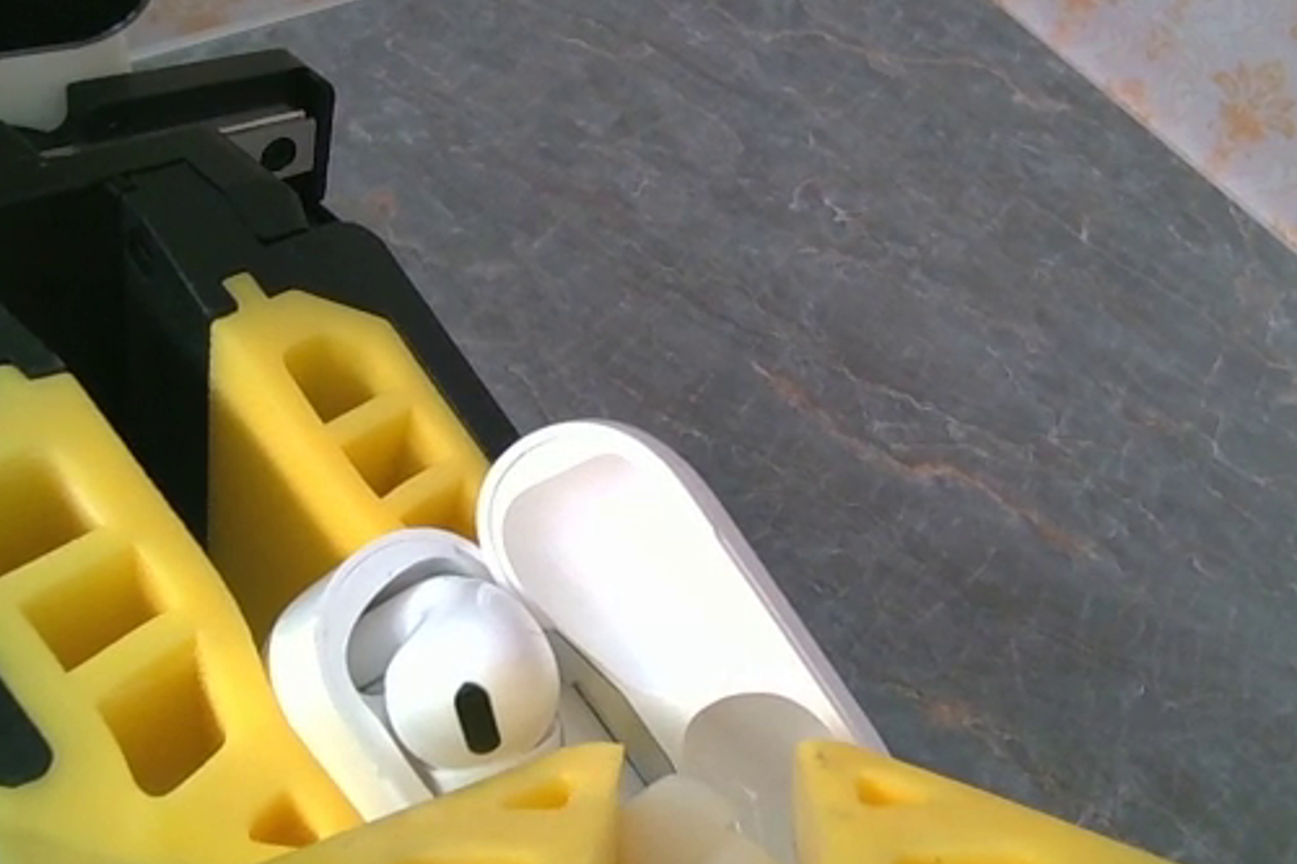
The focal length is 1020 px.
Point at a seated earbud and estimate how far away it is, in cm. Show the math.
Pixel: (470, 694)
Endpoints: (387, 718), (538, 628)
Apparent span = √((538 − 387)² + (718 − 628)²) = 176 px
Actual span ≈ 1.5 cm
Depth = focal length × actual span / apparent span = 1020 × 1.5 / 176 = 8.7 cm
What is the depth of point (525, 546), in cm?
9.8
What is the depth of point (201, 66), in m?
0.140
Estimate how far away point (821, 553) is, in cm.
44.0
